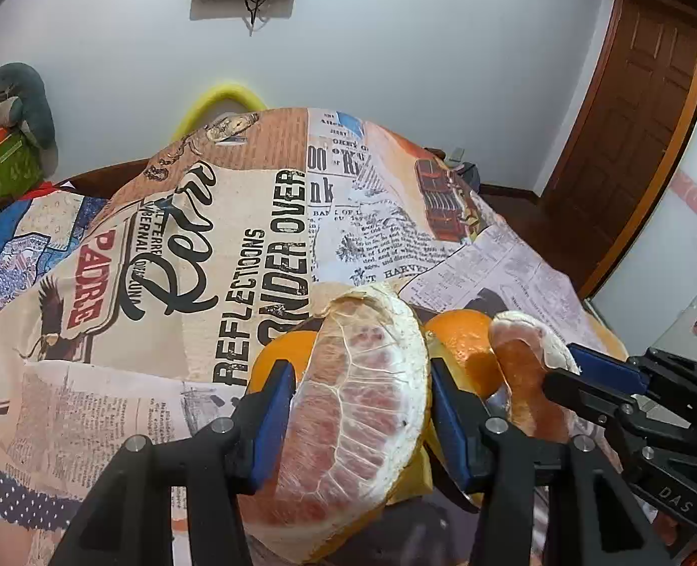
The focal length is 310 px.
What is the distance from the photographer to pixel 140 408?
147 millimetres

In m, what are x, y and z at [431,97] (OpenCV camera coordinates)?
(0.409, -0.944, 1.322)

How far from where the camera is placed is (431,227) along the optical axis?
375 millimetres

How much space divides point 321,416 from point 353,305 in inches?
1.69

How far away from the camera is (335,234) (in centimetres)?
35.0

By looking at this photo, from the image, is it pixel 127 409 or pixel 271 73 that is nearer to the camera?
pixel 127 409

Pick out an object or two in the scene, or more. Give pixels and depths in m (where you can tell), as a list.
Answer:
- white wall (410,54): 1.126 m
- brown wooden door (632,130)
- cloth (240,226): 0.341 m

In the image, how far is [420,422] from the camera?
89mm

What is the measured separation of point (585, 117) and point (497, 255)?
6.655 feet

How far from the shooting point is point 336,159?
1.523ft

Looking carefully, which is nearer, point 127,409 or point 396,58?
point 127,409

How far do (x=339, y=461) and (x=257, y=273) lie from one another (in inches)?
8.38

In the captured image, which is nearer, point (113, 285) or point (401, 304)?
point (401, 304)

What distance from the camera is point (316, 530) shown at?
7.8 centimetres

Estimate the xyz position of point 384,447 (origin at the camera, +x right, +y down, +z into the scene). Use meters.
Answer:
(0.011, 0.051, 0.086)

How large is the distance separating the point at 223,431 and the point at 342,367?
0.155 feet

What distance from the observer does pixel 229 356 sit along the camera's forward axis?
0.194 m

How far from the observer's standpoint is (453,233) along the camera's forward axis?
370 mm
